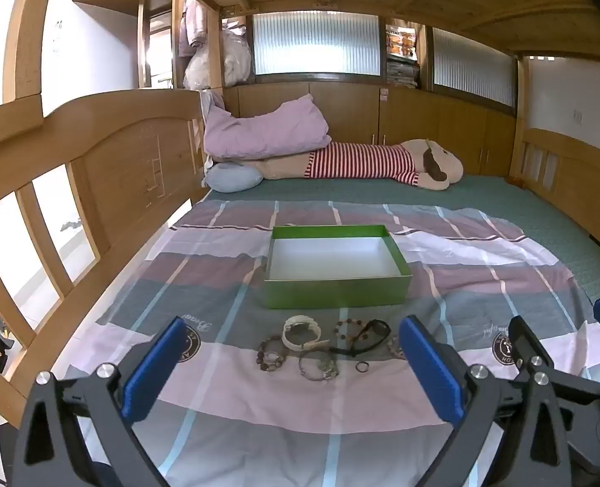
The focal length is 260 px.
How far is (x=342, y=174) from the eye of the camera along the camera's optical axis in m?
1.15

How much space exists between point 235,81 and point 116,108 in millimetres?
898

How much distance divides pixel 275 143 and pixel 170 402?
96.4 centimetres

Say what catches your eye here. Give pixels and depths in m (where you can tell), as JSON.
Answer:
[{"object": "bracelets", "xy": [271, 354]}, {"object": "green box", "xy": [336, 289], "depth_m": 0.453}]

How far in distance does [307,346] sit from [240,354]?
110mm

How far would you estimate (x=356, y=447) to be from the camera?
25.1cm

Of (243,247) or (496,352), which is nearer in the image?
(496,352)

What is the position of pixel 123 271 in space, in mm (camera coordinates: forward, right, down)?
(535, -441, 70)

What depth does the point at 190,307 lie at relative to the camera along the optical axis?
0.48 meters

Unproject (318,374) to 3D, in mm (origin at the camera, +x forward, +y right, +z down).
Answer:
(358, 29, 199)

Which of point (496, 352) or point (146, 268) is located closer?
point (496, 352)

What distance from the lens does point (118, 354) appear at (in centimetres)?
35.2

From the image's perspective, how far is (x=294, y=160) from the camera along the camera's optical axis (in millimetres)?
1107

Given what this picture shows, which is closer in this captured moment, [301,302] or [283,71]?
[301,302]

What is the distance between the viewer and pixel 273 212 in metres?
0.85

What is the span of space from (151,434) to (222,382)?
144 mm

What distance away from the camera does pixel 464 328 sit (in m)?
0.41

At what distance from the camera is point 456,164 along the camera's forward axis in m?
1.09
